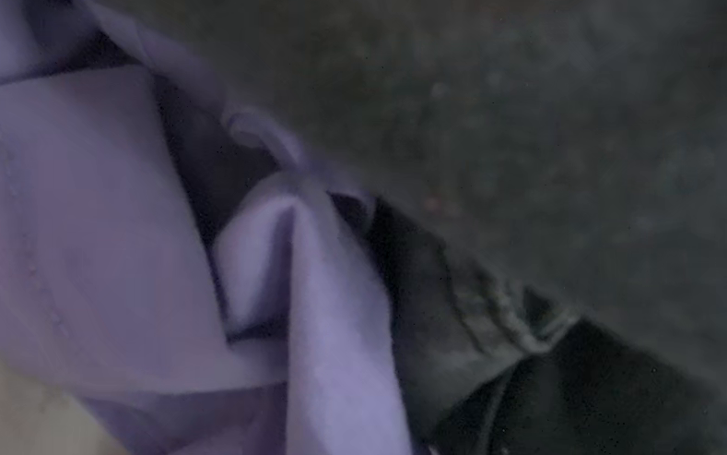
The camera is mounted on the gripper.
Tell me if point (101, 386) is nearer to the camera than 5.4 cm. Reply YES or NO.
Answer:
NO
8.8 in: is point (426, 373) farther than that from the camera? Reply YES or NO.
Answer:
NO
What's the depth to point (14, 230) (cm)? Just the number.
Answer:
9.4
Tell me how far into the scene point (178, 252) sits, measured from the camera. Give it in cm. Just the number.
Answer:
9.7
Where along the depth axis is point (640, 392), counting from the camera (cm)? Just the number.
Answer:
10.5
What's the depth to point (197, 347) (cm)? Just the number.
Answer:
9.5
